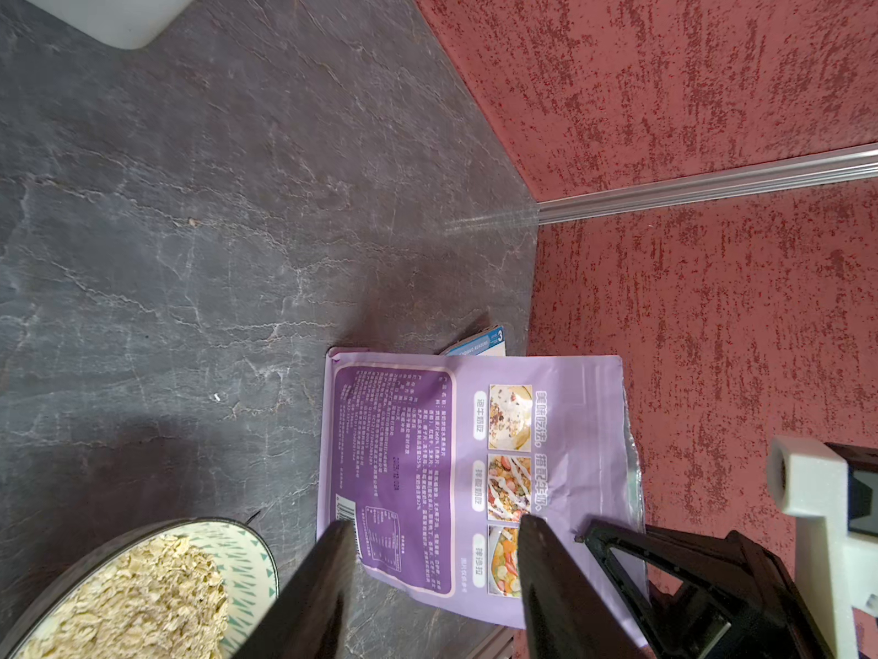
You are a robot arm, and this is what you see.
Operator: how far left or right do the fingers have to go to be in line with the bowl located at column 226, row 538
Reply in plain English.
Robot: From here, 111mm left.
Operator: What is the forward (approach-axis) distance from the jaw tips to the bowl located at column 226, row 538? Reply in plain English.
Robot: 66mm along the approach axis.
Operator: How much should the hand move up or down, in its own frame, to line up with the bowl located at column 226, row 538? Reply in plain English.
Robot: That's 95mm down, gripper frame.
